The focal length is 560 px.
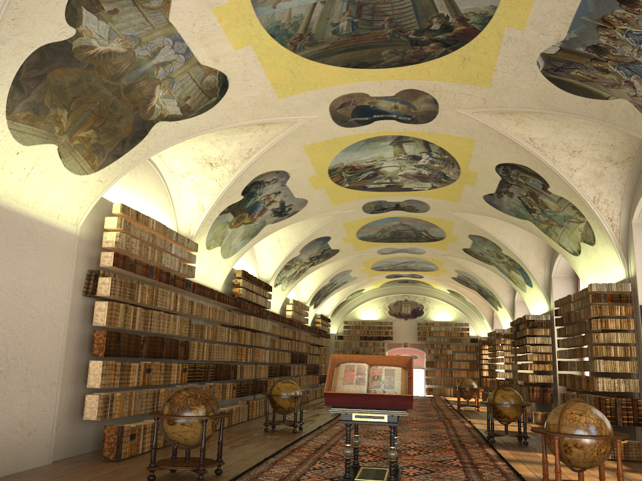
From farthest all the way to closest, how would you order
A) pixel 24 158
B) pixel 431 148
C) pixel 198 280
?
pixel 198 280, pixel 431 148, pixel 24 158

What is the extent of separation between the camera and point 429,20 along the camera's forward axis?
30.2ft

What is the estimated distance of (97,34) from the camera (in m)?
8.02

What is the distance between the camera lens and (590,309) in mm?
12943

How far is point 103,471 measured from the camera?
9.00 meters

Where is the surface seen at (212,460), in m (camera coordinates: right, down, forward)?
(-1.75, 3.37, 8.95)

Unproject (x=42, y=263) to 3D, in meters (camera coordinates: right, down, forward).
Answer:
(-4.69, 0.21, 9.35)

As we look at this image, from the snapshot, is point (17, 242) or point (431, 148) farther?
point (431, 148)

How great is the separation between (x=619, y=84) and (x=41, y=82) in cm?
886

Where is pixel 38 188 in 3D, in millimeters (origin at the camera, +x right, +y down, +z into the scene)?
(-4630, -1030, 9112)

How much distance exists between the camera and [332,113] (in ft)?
41.4

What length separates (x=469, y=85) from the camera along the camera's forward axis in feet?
36.0

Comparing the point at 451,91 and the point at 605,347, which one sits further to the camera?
the point at 605,347

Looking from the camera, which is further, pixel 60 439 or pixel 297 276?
pixel 297 276

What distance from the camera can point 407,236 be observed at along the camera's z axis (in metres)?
24.6

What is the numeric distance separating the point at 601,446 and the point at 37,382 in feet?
28.4

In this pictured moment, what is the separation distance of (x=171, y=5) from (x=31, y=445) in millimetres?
7300

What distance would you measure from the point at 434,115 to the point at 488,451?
762cm

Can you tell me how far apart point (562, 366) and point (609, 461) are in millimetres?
3941

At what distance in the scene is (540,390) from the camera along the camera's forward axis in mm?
19757

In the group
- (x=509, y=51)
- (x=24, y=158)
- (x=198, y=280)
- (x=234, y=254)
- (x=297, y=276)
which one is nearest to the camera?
(x=24, y=158)

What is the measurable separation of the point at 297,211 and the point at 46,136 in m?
10.3

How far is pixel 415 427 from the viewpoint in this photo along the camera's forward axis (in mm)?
16848
